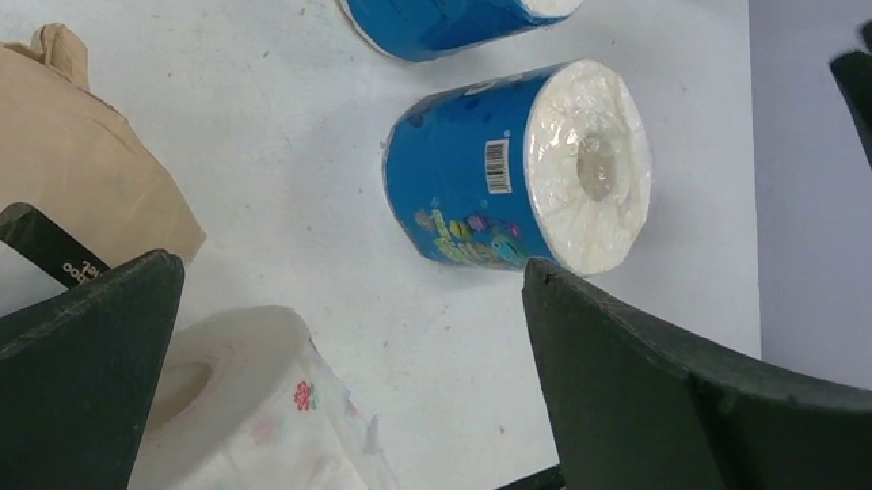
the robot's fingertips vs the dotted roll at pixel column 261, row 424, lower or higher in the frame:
higher
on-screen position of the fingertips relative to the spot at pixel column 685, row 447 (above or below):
above
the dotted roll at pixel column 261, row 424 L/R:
left
